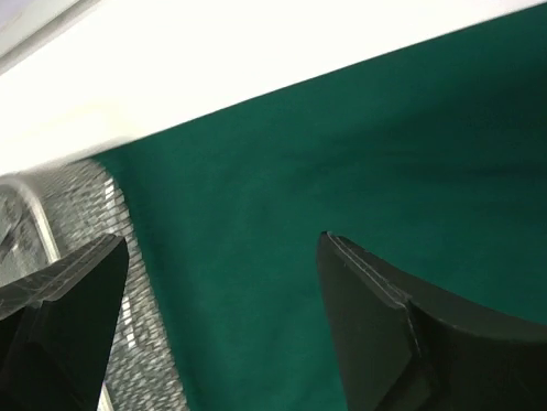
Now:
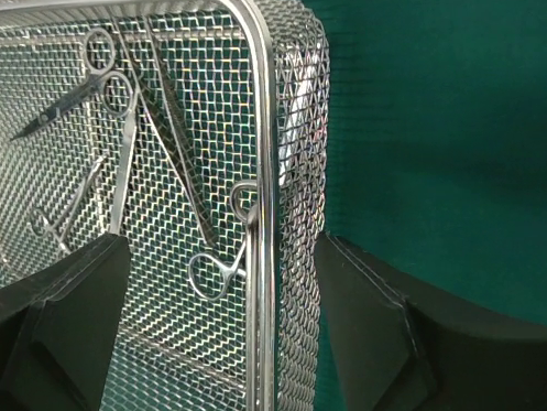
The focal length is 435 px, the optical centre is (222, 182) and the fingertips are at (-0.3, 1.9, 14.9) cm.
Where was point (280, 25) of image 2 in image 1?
[60, 184]
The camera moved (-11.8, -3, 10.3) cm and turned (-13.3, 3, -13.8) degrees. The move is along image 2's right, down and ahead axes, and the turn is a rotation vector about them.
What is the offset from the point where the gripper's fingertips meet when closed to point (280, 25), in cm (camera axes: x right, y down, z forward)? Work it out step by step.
Match in image 1: (60, 184)
Lens distortion: small
With the camera's turn undone = (60, 184) rotated by (13.3, -3, 13.8) degrees = (44, 37)
Disparity in x = 44 - 280 = -236 px
Pixels from centre = 44 - 222 = -178 px
Depth = (focal length * move right - pixels from centre * move ahead) / disparity = (435 * (-11.8) - (-178) * 10.3) / (-236) = (-5133 - (-1833.4)) / (-236) = -3299.6 / (-236) = 14.0 cm
Right of the camera = (x - centre x) * depth / focal length = (280 - 222) * 14.0 / 435 = 1.9 cm
Down from the camera = (y - centre y) * depth / focal length = (25 - 182) * 14.0 / 435 = -5.1 cm
From the fingertips = (right, down, depth) - fingertips = (1.9, -5.1, 14.0) - (-0.3, 1.9, 14.9) = (2.2, -7.0, -0.9) cm
Between the fingers? no
